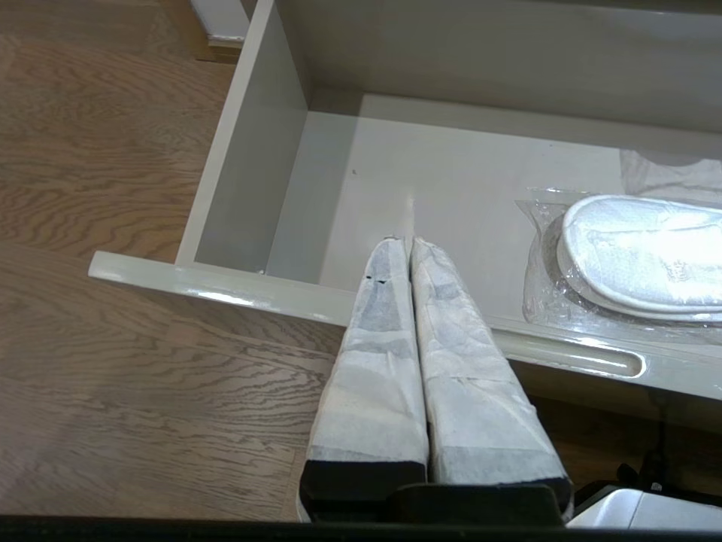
What distance separates point column 7, row 143 from the camera? Answer in millimeters. No need to be exact. Write numbers in words.

One thousand one hundred thirty-nine millimetres

From the viewpoint of this shot, is point column 107, row 503 under 370 millimetres away? (yes/no)

No

Tell me the distance between the camera and point column 3, row 397. Answer in millimeters. No need to be exact. Write numbers in words.

Nine hundred seventy-seven millimetres

From where this photo was taken, how far away is point column 186, row 397? Answer in millimeters. No need to be exact. Write numbers in words.

Nine hundred seven millimetres

